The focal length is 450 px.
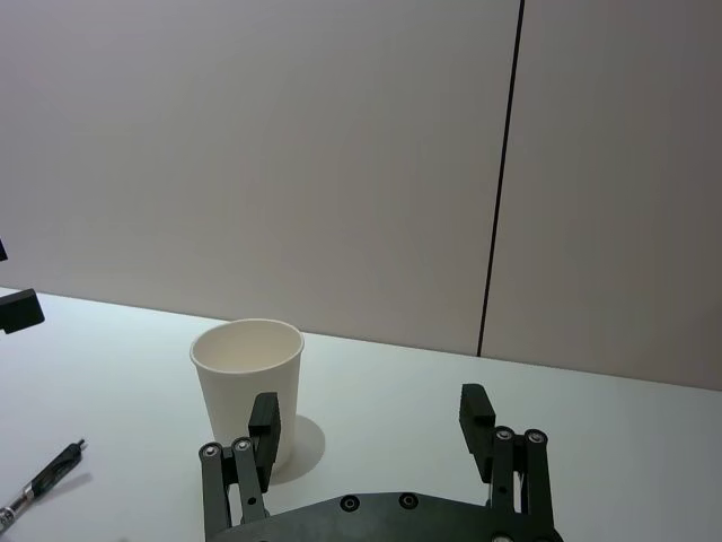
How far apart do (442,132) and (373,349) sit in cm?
27.9

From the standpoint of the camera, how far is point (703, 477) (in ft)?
1.287

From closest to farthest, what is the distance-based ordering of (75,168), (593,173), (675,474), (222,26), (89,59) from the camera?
(675,474)
(593,173)
(222,26)
(89,59)
(75,168)

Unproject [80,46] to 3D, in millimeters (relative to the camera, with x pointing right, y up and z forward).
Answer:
(-339, 274, 537)

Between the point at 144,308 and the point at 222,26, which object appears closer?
the point at 222,26

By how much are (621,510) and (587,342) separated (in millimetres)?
205

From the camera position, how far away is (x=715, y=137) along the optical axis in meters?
0.414

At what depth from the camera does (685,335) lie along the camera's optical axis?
0.488m

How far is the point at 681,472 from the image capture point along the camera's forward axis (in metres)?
0.396

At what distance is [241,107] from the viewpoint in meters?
0.527

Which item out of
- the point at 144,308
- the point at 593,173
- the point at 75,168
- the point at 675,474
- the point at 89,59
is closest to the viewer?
the point at 675,474

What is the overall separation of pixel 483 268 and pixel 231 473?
433 millimetres

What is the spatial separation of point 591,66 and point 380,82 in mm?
207

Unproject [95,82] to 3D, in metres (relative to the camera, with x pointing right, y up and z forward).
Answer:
(-0.329, 0.236, 0.551)

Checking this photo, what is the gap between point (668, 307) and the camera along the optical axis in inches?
18.97

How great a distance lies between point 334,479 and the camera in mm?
381

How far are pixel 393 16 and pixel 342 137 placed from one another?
13.4 centimetres

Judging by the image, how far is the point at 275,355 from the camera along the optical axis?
401 millimetres

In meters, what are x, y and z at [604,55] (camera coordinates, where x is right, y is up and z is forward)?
(0.232, 0.203, 0.415)

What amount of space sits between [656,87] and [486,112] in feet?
0.503

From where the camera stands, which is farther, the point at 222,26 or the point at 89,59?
the point at 89,59

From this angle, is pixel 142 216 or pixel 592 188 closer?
pixel 592 188

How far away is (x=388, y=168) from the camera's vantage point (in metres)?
0.511
